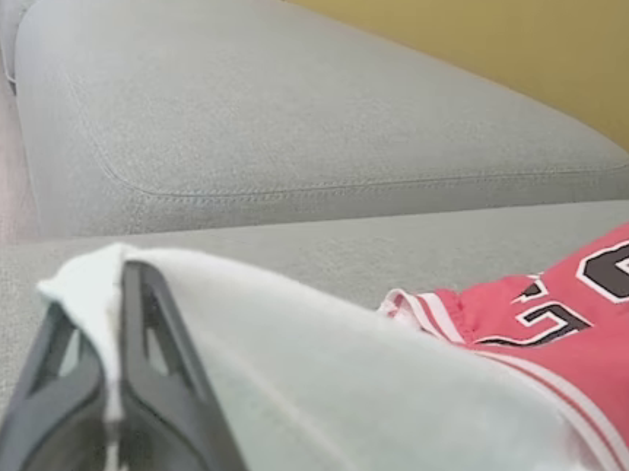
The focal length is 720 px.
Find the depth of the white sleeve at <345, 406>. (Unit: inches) 4.8 inches
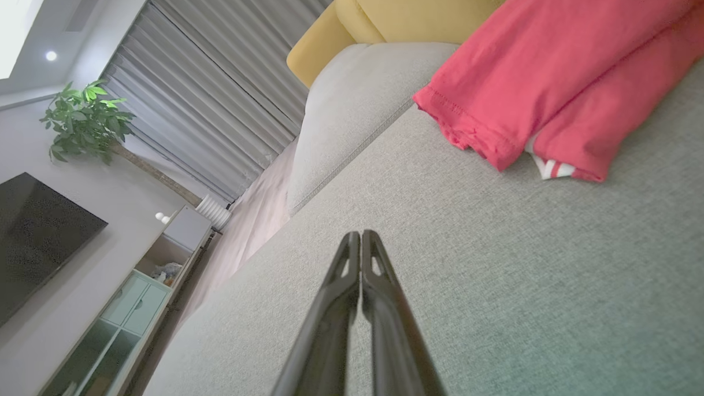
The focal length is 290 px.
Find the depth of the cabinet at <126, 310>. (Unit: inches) 74.2 inches
